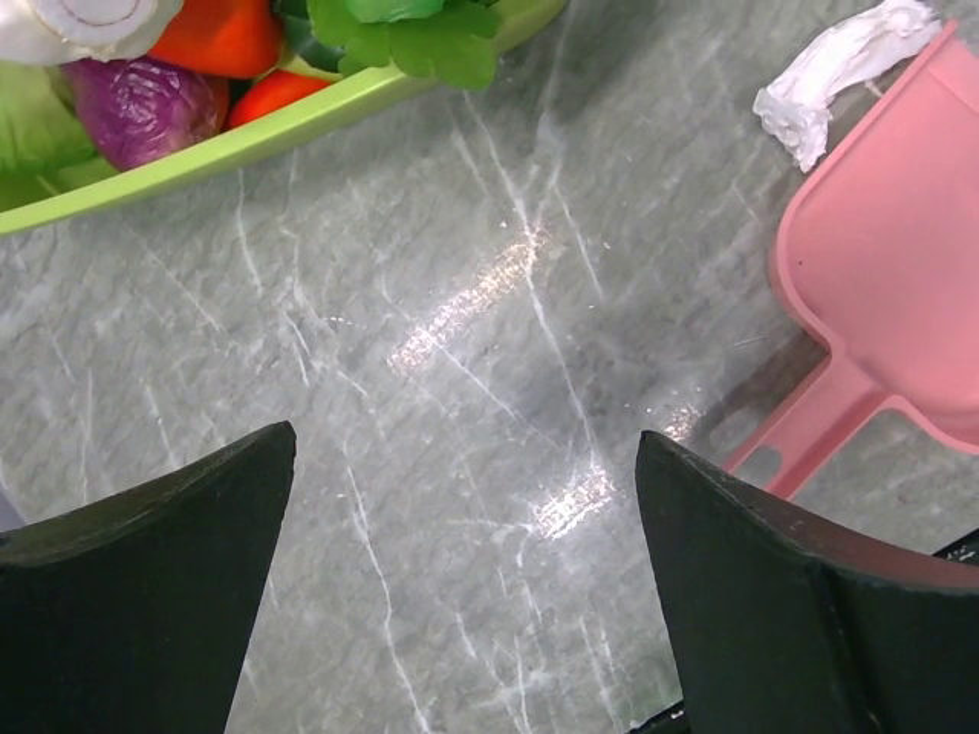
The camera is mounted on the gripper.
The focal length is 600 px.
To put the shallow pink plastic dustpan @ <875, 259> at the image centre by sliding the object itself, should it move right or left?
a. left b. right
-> a
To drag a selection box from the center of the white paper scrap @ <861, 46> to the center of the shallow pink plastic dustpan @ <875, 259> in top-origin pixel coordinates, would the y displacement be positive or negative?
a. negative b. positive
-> b
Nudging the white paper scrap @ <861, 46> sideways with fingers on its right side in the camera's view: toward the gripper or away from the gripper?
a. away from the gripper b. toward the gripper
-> b
